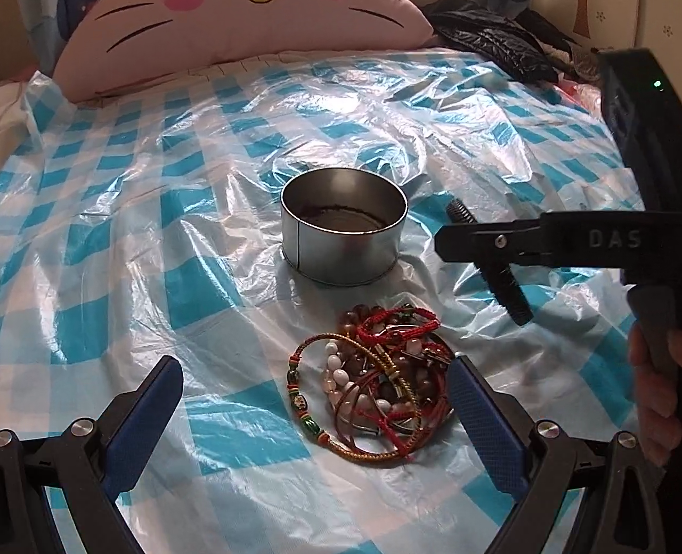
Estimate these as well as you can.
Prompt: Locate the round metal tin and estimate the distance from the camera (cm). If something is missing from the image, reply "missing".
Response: (342, 262), 23 centimeters

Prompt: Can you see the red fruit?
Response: Nope.

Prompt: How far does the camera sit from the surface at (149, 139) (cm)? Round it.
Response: 44 centimeters.

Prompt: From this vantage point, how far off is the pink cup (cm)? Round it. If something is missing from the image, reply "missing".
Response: missing

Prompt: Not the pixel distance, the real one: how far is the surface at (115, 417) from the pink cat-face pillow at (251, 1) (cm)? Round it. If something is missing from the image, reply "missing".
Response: 90 centimeters.

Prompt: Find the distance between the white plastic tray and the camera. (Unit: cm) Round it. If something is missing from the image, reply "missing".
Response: missing

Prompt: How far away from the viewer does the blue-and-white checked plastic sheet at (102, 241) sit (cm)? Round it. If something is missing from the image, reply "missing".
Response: 25 centimeters.

